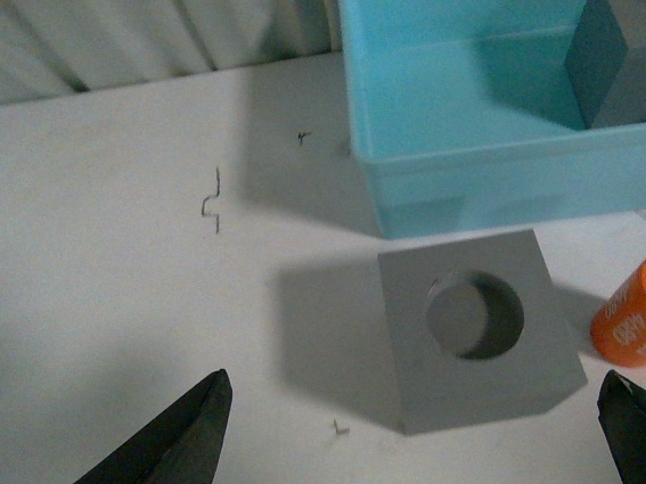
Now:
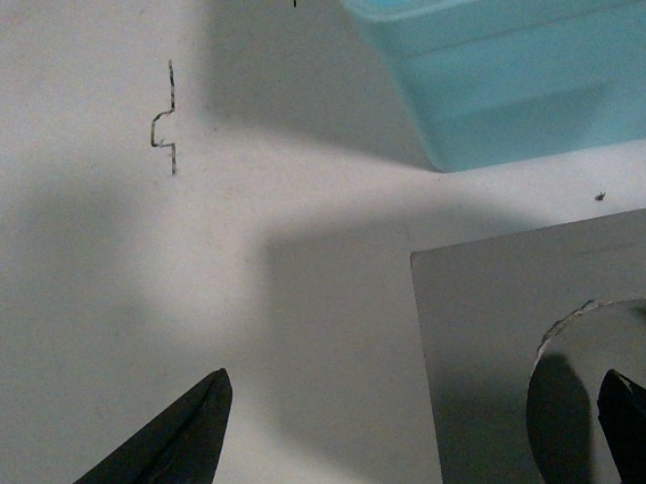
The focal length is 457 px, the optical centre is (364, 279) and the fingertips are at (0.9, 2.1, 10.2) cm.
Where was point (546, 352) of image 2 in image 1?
[434, 293]
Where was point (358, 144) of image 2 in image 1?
[338, 221]
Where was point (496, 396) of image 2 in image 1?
[413, 306]
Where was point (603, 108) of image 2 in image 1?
[464, 209]
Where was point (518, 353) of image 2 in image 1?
[421, 289]
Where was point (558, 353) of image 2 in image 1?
[440, 297]
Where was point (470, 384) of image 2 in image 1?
[403, 302]
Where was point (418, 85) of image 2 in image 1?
[379, 192]
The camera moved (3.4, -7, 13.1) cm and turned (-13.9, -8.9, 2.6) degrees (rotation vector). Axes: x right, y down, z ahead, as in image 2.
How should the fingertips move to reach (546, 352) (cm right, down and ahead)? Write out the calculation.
Match in image 1: (434, 293)
Lens distortion: small
Without the rotation = (434, 293) rotated by (13.9, 8.9, -2.6) degrees = (510, 174)
Shift in y = 174 - 352 = -178 px
Pixels from centre = 174 - 279 = -105 px
Depth = (focal length * move down - pixels from centre * move ahead) / shift = (457 * (-7) - (-105) * 13.1) / (-178) = (-3199 - (-1375.5)) / (-178) = -1823.5 / (-178) = 10.2 cm
Right of the camera = (x - centre x) * depth / focal length = (546 - 364) * 10.2 / 457 = 4.1 cm
Down from the camera = (y - centre y) * depth / focal length = (352 - 279) * 10.2 / 457 = 1.6 cm
From the fingertips = (right, down, depth) - fingertips = (4.1, 1.6, 10.2) - (0.9, 2.1, 10.2) = (3.2, -0.5, 0.0) cm
Between the fingers? maybe
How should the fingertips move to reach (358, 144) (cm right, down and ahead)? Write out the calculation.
Match in image 1: (338, 221)
Lens distortion: small
Without the rotation = (338, 221) rotated by (13.9, 8.9, -2.6) degrees = (405, 102)
Shift in x = 405 - 358 = 47 px
Pixels from centre = 405 - 364 = 41 px
Depth = (focal length * move right - pixels from centre * move ahead) / shift = (457 * 3.4 - 41 * 13.1) / 47 = (1553.8 - 537.1) / 47 = 1016.7 / 47 = 21.6 cm
Right of the camera = (x - centre x) * depth / focal length = (358 - 364) * 21.6 / 457 = -0.3 cm
Down from the camera = (y - centre y) * depth / focal length = (144 - 279) * 21.6 / 457 = -6.4 cm
From the fingertips = (right, down, depth) - fingertips = (-0.3, -6.4, 21.6) - (0.9, 2.1, 10.2) = (-1.2, -8.5, 11.4) cm
Between the fingers? no
